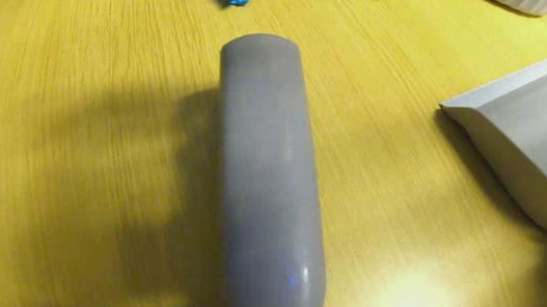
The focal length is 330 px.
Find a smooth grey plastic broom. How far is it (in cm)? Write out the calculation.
Position in the image: (270, 208)
Endpoints: (225, 289), (325, 285)
Size in pixels = √((325 − 225)² + (289 − 285)²) = 100 px
Real size ≈ 3.5 cm
Distance from the camera = focal length × real size / size in pixels = 330 × 3.5 / 100 = 11.6 cm
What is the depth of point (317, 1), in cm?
22.2
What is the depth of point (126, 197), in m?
0.17
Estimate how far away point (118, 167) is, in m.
0.18
